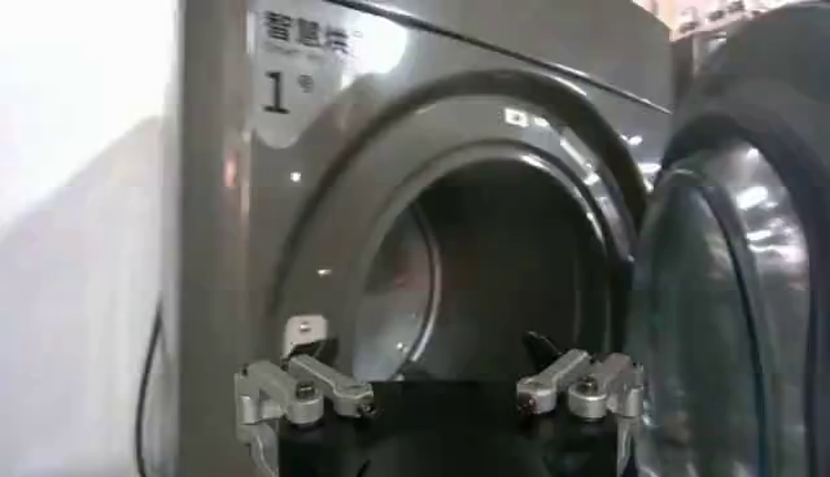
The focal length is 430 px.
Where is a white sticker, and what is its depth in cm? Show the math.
Pixel: (324, 43)
Opposite edges: (253, 73), (384, 73)
Size in pixels = 384 - 253 = 131 px
True size ≈ 11.0 cm
Depth = focal length * true size / size in pixels = 430 * 11.0 / 131 = 36.1 cm
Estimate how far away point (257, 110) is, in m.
0.328
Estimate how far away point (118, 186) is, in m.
0.905
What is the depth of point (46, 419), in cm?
83.8
